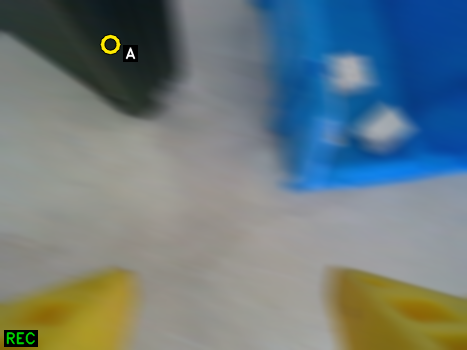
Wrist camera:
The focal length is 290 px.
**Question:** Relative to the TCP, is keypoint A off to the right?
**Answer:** nope

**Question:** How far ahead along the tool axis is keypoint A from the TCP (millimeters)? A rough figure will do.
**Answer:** 97

